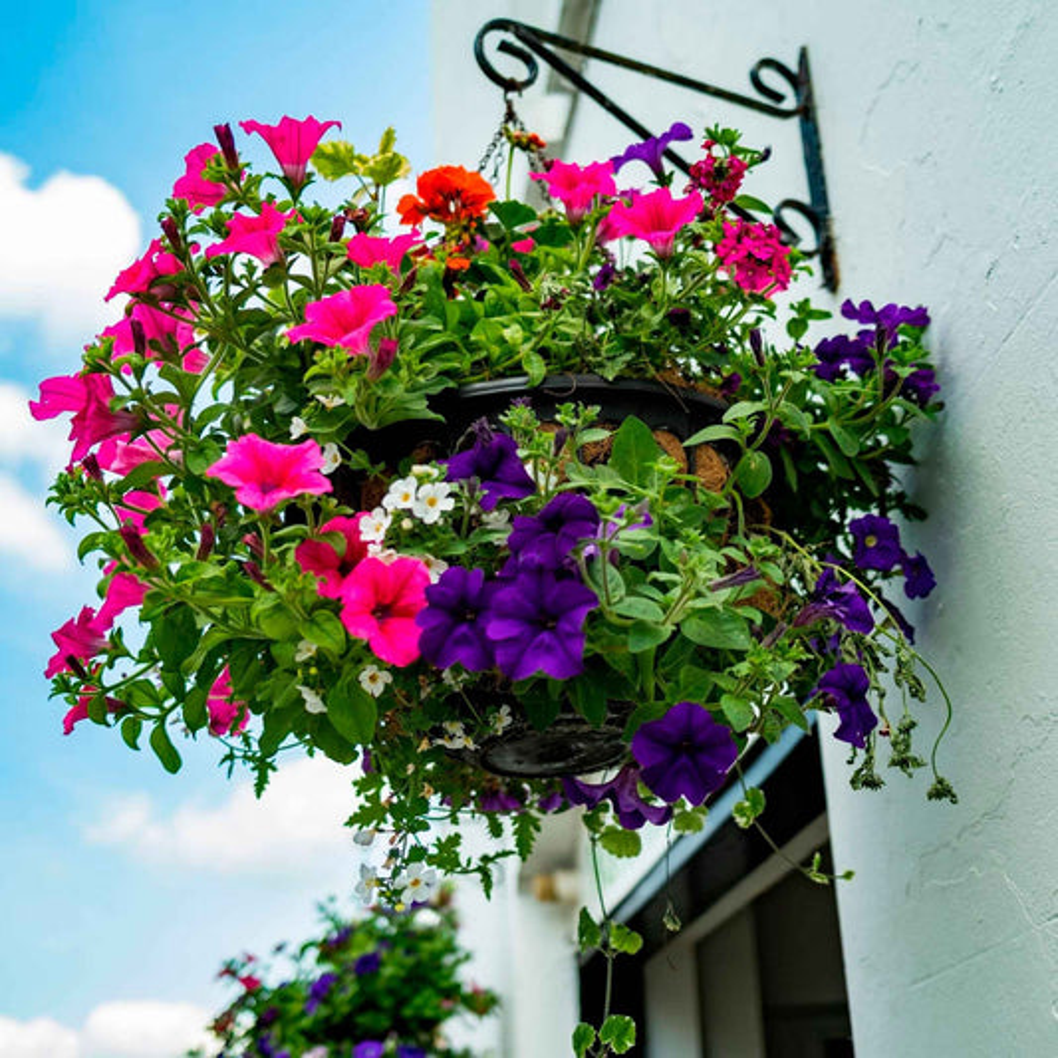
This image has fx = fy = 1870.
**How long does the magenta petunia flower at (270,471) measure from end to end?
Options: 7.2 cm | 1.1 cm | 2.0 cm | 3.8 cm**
7.2 cm

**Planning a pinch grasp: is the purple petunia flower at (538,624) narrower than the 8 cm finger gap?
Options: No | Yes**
Yes

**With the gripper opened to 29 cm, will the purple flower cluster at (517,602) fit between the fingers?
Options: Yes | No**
Yes

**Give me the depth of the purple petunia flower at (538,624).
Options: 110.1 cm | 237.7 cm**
110.1 cm

